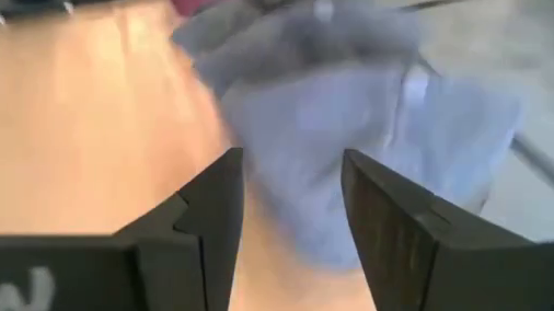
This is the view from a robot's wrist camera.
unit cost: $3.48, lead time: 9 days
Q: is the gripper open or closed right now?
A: It's open, with a clear gap between the two fingers.
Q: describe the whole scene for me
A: A blurry wrist-camera view looks down at a crumpled grey-blue item that looks like cloth. It lies across the edge between a light orange-brown surface on the left and a grey area on the right. Two dark gripper fingers come in from the bottom of the frame.
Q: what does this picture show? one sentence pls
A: Two black gripper fingers are pointed at a soft-looking grey-blue item in a blurry close-up.
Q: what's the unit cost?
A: The unit cost is $3.48.
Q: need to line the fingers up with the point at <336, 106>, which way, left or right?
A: right
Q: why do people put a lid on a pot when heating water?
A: It traps heat and steam, so the water boils faster.
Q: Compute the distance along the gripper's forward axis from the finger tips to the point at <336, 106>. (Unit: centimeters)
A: 9.7 centimeters
